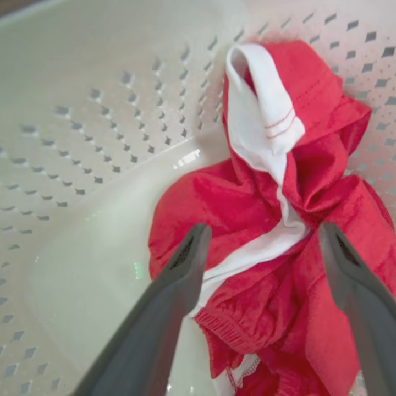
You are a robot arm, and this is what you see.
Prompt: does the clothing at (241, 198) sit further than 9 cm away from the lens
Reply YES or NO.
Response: YES.

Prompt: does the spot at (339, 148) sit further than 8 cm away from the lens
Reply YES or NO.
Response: YES.

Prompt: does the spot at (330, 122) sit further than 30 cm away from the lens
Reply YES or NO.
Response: NO.

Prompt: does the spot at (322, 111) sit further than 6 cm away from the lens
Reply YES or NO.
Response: YES.

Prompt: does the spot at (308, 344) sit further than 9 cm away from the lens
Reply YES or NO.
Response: YES.

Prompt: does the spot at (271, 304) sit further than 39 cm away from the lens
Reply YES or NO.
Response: NO.

